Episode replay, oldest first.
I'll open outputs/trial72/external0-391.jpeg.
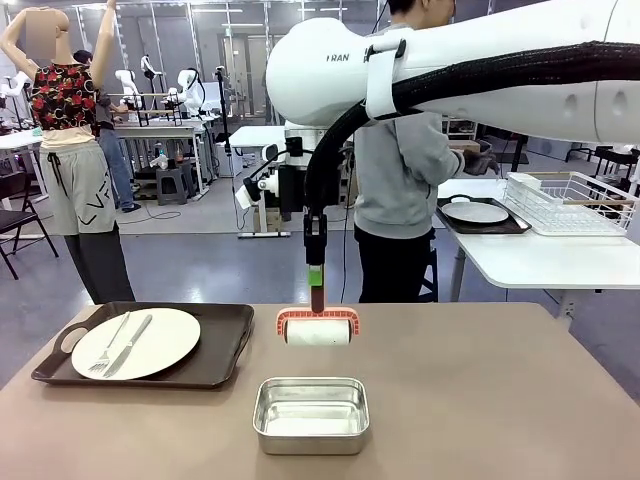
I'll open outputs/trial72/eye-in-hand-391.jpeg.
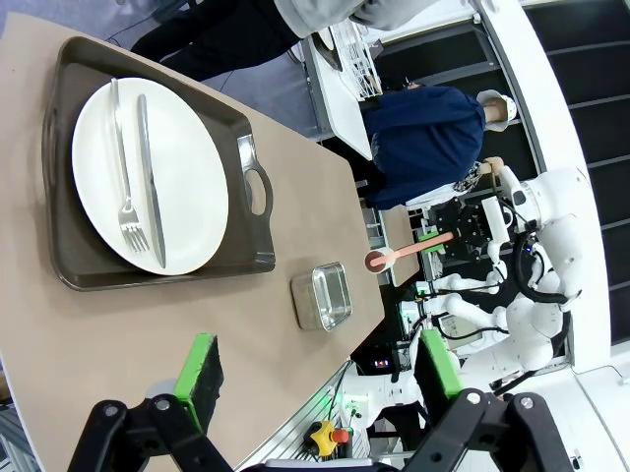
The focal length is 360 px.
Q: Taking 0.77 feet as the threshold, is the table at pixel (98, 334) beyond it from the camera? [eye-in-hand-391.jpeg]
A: Yes
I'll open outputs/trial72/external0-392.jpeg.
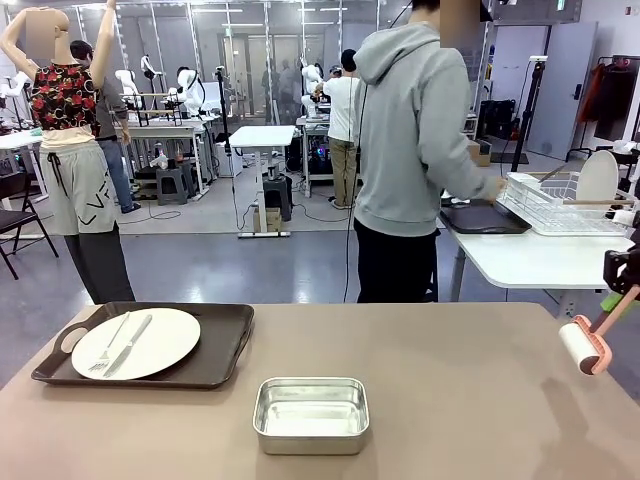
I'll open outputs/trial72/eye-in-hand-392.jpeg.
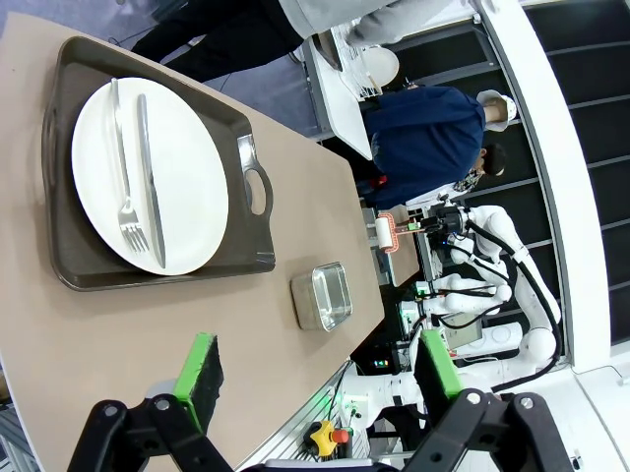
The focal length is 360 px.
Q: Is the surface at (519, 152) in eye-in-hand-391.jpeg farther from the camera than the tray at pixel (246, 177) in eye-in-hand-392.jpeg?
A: Yes
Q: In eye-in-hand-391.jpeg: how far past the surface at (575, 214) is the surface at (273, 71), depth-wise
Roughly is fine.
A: ~7 feet
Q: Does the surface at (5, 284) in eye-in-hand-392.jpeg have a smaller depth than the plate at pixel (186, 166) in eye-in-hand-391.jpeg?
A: Yes
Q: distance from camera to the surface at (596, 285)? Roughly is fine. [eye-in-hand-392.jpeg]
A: ~11 feet
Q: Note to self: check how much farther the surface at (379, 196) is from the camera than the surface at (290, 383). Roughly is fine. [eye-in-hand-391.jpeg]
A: ~5 feet
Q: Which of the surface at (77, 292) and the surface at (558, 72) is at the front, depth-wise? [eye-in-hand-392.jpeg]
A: The surface at (77, 292)
